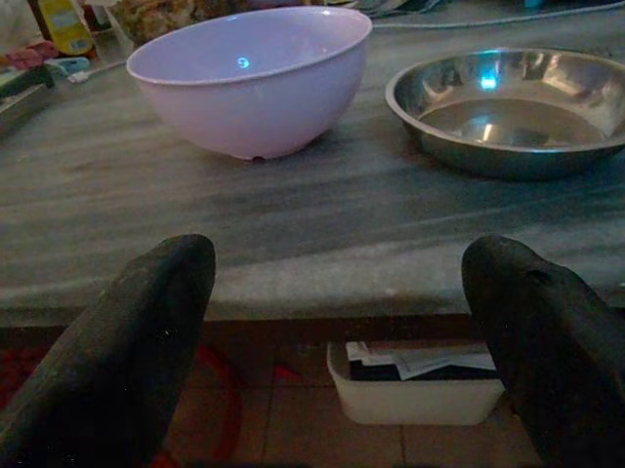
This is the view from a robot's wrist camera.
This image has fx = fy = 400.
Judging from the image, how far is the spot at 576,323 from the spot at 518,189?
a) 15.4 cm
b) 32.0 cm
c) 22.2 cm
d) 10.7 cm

a) 15.4 cm

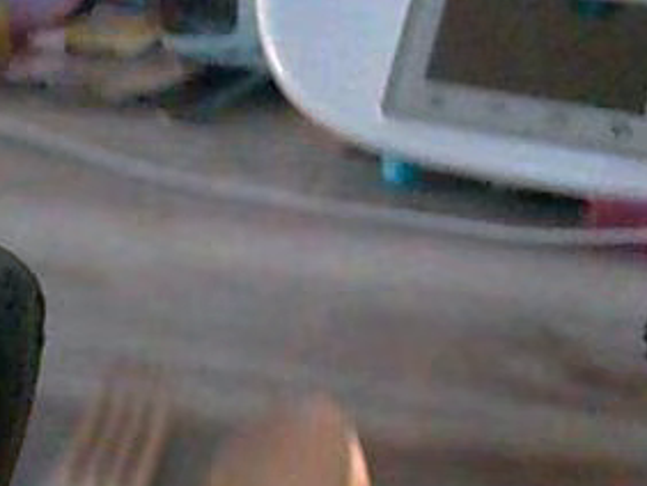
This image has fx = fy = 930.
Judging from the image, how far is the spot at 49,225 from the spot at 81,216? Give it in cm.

1.4 cm

